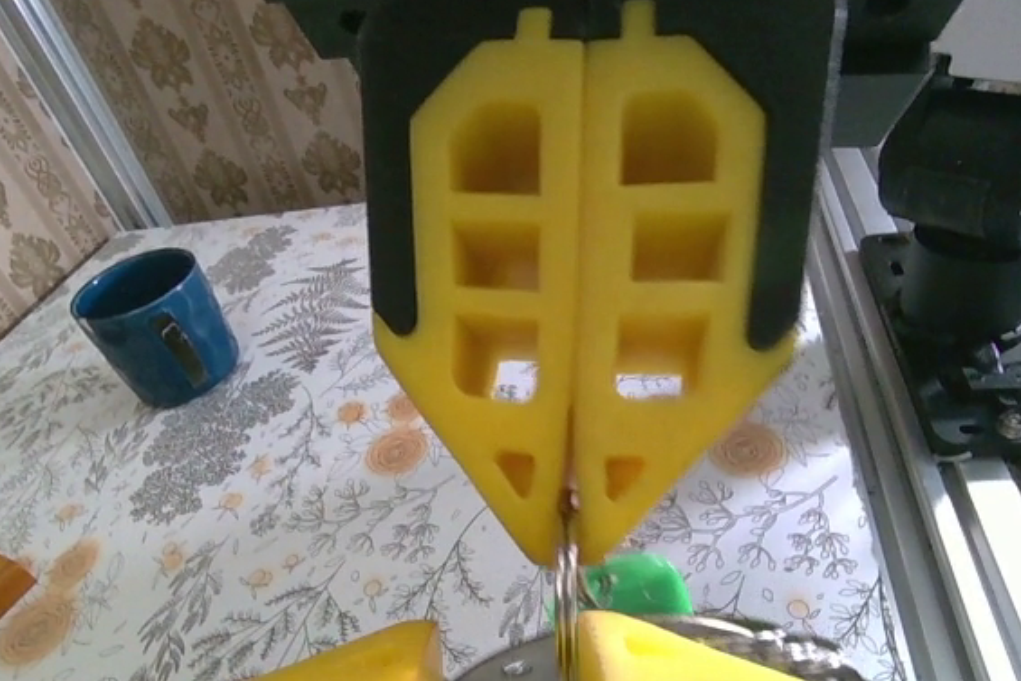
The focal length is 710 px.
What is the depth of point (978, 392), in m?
0.356
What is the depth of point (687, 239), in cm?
8.2
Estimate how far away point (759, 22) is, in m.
0.074
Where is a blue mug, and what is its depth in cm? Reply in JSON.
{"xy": [150, 315], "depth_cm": 45.9}
